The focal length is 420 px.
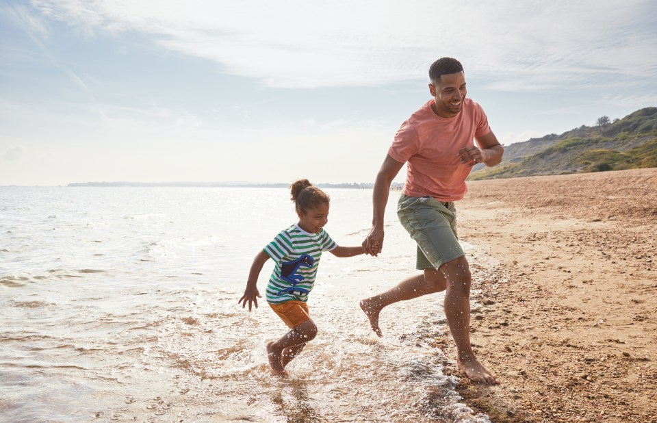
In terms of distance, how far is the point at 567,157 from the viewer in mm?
73812

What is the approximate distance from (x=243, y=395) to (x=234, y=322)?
1.92 m

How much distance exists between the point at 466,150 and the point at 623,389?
1872mm

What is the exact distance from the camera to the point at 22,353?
3.99 metres

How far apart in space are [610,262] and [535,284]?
159cm

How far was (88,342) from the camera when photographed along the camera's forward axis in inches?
170

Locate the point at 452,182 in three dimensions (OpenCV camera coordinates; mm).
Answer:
(1002, -236, 3379)

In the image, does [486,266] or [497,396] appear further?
[486,266]

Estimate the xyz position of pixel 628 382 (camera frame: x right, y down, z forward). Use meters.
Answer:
(1.97, 1.13, 2.74)

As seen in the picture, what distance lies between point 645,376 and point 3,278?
30.4 feet

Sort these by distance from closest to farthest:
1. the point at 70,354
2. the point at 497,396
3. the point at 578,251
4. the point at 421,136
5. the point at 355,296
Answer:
the point at 497,396 → the point at 421,136 → the point at 70,354 → the point at 355,296 → the point at 578,251

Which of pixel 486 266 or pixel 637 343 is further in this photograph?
pixel 486 266

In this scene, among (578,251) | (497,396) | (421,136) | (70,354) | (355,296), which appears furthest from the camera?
(578,251)

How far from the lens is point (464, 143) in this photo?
3352 mm

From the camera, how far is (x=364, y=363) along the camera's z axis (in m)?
3.46

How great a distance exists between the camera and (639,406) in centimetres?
246

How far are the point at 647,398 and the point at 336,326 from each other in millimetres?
2763

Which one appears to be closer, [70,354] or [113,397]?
[113,397]

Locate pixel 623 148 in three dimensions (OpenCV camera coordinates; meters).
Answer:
(49.92, -10.59, 70.44)

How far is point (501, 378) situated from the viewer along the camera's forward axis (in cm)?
295

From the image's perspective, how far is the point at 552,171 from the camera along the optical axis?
211 feet

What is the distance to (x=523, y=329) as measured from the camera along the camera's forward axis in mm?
3830

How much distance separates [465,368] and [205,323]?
3.07 m
